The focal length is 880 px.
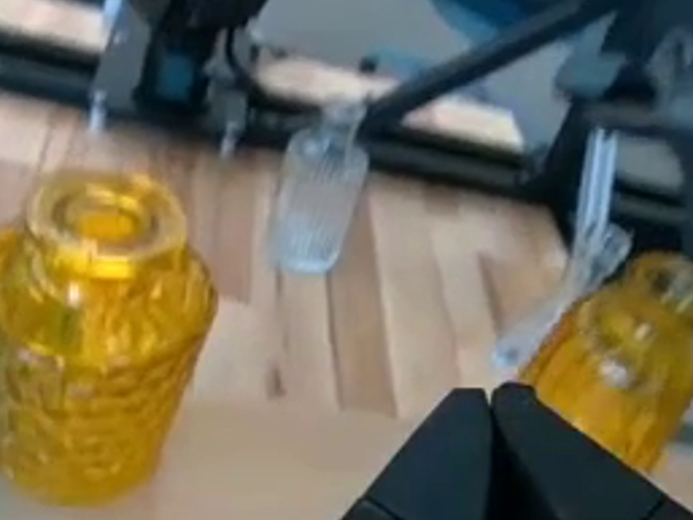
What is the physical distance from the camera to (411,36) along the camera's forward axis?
291.3cm

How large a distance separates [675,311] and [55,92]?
58.5cm

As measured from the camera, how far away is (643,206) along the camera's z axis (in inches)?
33.43

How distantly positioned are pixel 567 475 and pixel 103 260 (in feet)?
0.657

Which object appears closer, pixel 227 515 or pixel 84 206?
pixel 84 206

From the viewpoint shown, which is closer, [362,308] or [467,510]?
[467,510]

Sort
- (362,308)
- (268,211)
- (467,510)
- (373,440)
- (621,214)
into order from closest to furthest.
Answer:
(467,510) < (373,440) < (362,308) < (268,211) < (621,214)

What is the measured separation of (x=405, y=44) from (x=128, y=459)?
9.025 feet

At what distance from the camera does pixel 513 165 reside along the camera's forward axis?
0.857 m

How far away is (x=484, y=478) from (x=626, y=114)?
32.7cm

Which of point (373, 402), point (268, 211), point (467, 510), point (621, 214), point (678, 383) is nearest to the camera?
point (467, 510)

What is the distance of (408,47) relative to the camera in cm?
291.7

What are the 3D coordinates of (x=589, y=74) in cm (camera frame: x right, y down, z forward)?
(10.3, -7.8, 36.2)

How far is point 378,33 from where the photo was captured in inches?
115.53

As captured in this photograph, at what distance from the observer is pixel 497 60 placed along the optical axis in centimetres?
73.1

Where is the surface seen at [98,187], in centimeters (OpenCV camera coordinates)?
(-7.6, -2.2, 27.6)

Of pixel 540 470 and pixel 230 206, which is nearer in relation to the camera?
pixel 540 470

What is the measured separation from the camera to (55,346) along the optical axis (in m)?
0.255

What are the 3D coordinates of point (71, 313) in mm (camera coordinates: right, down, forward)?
(-79, 16, 259)

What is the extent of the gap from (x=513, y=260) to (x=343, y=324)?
200mm

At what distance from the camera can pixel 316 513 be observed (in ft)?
1.054

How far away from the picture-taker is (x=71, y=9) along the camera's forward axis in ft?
2.832
